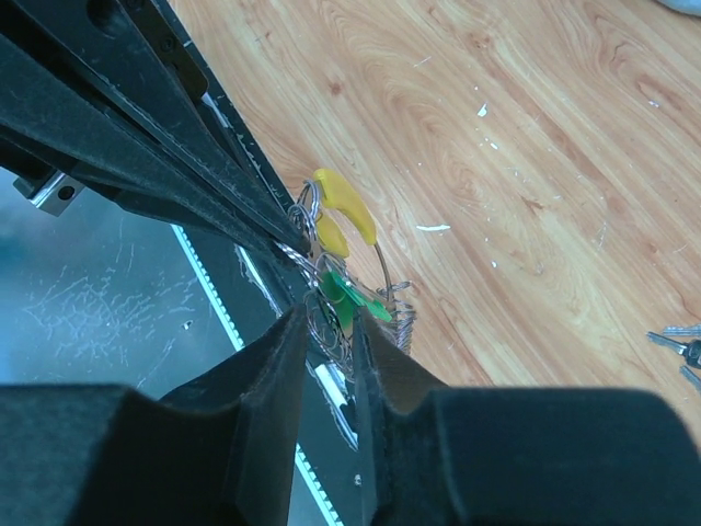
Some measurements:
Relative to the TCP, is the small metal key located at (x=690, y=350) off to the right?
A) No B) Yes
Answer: B
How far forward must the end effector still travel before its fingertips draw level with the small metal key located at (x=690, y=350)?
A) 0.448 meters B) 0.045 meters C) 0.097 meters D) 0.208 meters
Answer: C
